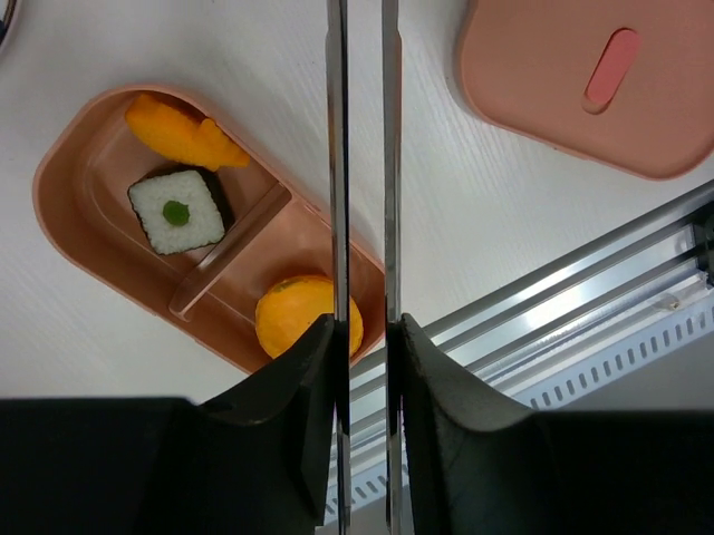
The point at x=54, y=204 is 1.3 inches above the work surface.
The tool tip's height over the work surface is 5.1 inches.
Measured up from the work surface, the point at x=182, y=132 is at 1.4 inches.
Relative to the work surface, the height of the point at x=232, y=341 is 1.1 inches.
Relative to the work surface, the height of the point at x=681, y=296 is 0.0 inches.
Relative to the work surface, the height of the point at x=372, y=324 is 1.3 inches.
